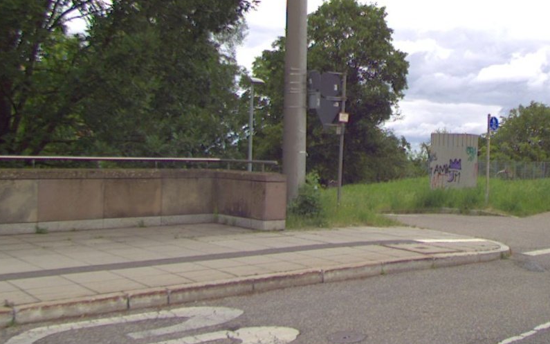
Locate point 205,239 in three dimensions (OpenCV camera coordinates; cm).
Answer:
(-96, 91, 989)

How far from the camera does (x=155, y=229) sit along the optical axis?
35.5ft

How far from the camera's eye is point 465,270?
28.5 feet

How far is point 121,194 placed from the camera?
36.8 feet

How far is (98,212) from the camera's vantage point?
10994 millimetres

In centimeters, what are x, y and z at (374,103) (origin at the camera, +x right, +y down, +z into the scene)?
(671, -439, 4543)

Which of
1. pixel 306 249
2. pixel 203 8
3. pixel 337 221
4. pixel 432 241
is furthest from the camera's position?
pixel 203 8

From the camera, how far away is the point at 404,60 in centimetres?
4470

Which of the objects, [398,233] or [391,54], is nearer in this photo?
[398,233]

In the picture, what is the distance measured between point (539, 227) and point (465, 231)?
243cm

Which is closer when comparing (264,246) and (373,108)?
(264,246)

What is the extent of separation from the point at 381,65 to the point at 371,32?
6657 mm

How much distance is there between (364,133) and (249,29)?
10.6 m

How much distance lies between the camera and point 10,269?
7.39 meters

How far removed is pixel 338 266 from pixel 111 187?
456cm

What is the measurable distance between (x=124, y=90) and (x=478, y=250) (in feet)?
21.8

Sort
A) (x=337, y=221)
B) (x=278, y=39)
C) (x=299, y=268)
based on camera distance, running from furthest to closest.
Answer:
(x=278, y=39) > (x=337, y=221) > (x=299, y=268)

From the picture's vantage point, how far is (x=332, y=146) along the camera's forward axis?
4606 cm

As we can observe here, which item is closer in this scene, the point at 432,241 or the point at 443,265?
the point at 443,265

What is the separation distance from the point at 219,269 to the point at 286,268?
0.75 m

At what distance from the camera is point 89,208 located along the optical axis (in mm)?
10886

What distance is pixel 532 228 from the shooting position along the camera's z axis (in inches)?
549

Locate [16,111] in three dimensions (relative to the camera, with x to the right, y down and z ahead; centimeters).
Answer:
(-509, -117, 1427)
